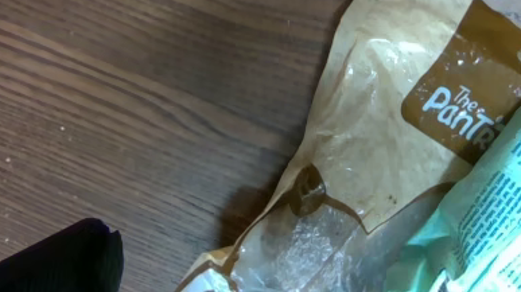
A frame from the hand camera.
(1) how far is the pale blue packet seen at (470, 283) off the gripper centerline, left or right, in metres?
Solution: Right 0.060 m.
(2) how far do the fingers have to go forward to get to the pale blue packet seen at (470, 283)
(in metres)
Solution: 0.052 m.
